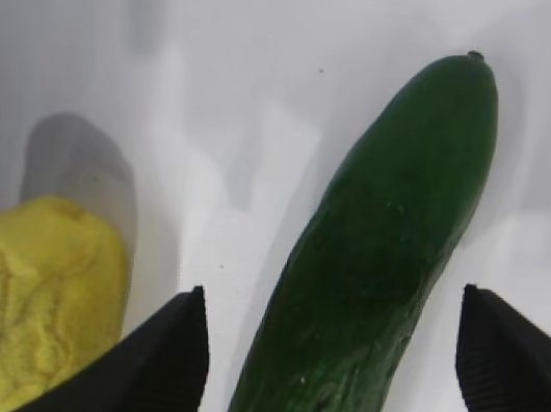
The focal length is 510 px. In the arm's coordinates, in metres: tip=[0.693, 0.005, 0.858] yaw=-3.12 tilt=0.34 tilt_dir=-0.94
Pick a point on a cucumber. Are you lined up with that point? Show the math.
Cucumber: pixel (364, 301)
Spot straight below the gripper: (330, 325)
Error right in the picture ≈ 0.008 m
Error up in the picture ≈ 0.007 m
Picture right, in the arm's axes = (cos(yaw), sin(yaw)) = (cos(-3.12), sin(-3.12)) = (-1.000, -0.022)
Picture up, in the arm's axes = (-sin(yaw), cos(yaw)) = (0.022, -1.000)
Move = error right × picture right + error up × picture up = 0.008 × (-1.000, -0.022) + 0.007 × (0.022, -1.000) = (-0.008, -0.007) m
Goal = tip + move = (0.693, 0.005) + (-0.008, -0.007) = (0.685, -0.002) m
Length of the move = √((-0.008)² + (-0.007)²) = 0.011 m
Lined up (within 0.02 m)? 0.011 < 0.02, so yes
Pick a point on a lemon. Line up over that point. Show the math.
Lemon: pixel (52, 290)
Spot straight below the gripper: (330, 325)
Error right in the picture ≈ -0.075 m
Error up in the picture ≈ 0.005 m
Picture right, in the arm's axes = (cos(yaw), sin(yaw)) = (cos(-3.12), sin(-3.12)) = (-1.000, -0.022)
Picture up, in the arm's axes = (-sin(yaw), cos(yaw)) = (0.022, -1.000)
Move = error right × picture right + error up × picture up = -0.075 × (-1.000, -0.022) + 0.005 × (0.022, -1.000) = (0.075, -0.003) m
Goal = tip + move = (0.693, 0.005) + (0.075, -0.003) = (0.768, 0.002) m
Length of the move = √(0.075² + (-0.003)²) = 0.075 m
Already lined up (within 0.02 m)? 0.075 ≥ 0.02, so no
